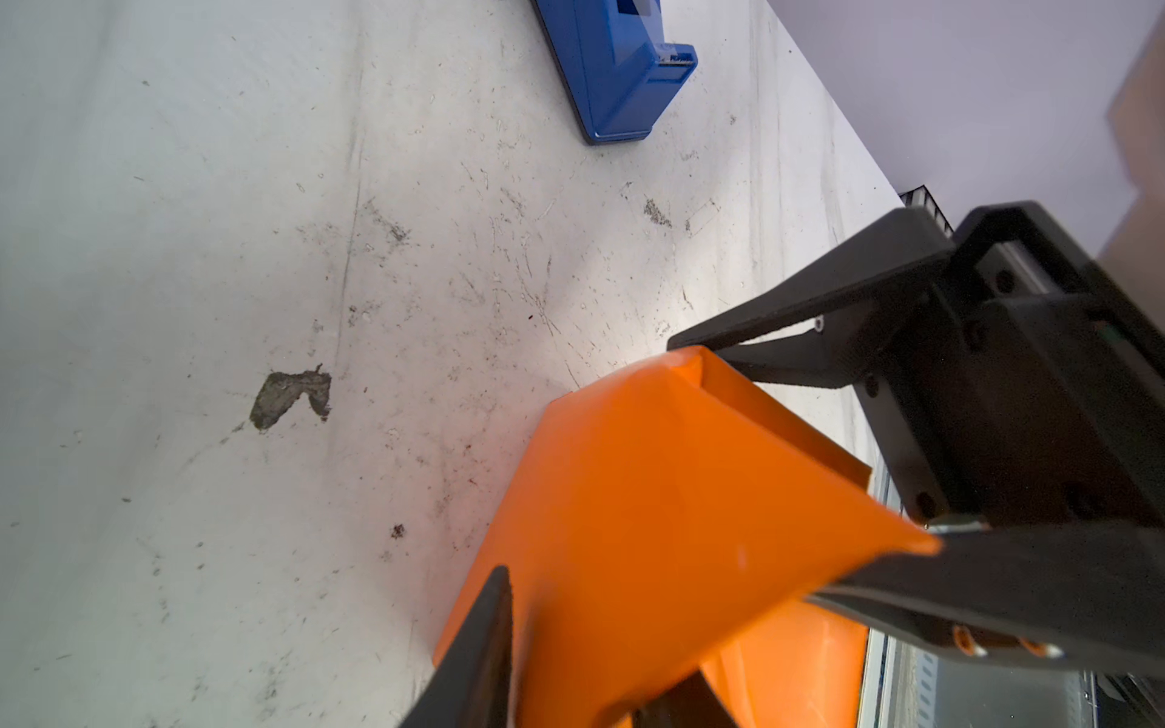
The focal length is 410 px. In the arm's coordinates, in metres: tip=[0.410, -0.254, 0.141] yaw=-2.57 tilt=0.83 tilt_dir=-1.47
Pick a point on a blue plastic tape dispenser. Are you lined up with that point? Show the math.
Blue plastic tape dispenser: pixel (620, 68)
Where the gripper would land if lowered vertically: (569, 596)
Offset right in the image ≈ 0.072 m
Offset up in the image ≈ 0.246 m
Image right, in the arm's axes = (cos(yaw), sin(yaw)) = (cos(-2.57), sin(-2.57)) = (-0.841, -0.541)
Image up, in the arm's axes = (-sin(yaw), cos(yaw)) = (0.541, -0.841)
Move = offset right * image right + offset up * image up = 0.072 * (-0.841, -0.541) + 0.246 * (0.541, -0.841) = (0.073, -0.246) m
Target = tip + move = (0.410, -0.254) + (0.073, -0.246) = (0.483, -0.500) m
Distance to move = sqrt(0.073^2 + (-0.246)^2) = 0.257 m
Lined up (within 0.02 m)? 0.257 >= 0.02, so no
